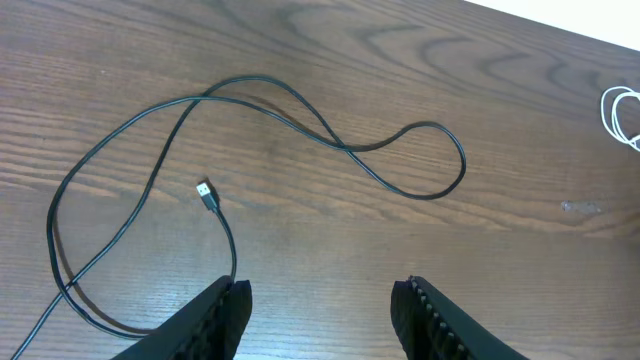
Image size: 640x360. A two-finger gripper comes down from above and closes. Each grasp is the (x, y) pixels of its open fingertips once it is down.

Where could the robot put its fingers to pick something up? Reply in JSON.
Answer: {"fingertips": [[67, 314], [92, 294]]}

